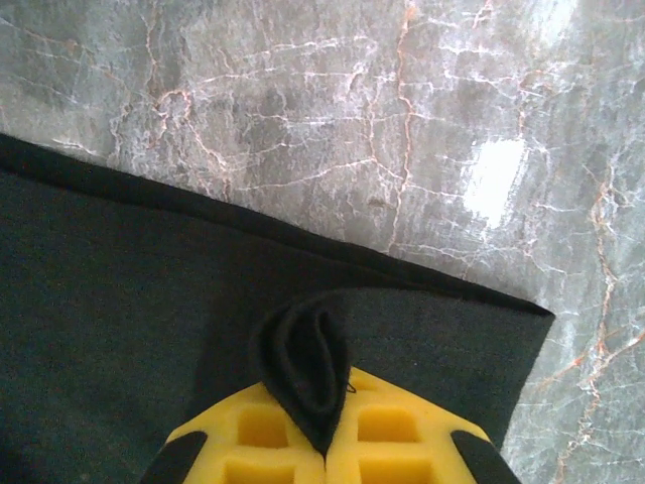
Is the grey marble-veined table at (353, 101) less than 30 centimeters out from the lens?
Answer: Yes.
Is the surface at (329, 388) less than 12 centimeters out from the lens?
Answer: Yes.
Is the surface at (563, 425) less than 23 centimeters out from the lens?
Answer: Yes.
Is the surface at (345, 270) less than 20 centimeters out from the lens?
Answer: Yes.
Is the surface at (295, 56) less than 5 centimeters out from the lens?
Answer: No.
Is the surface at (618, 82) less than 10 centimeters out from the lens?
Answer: No.
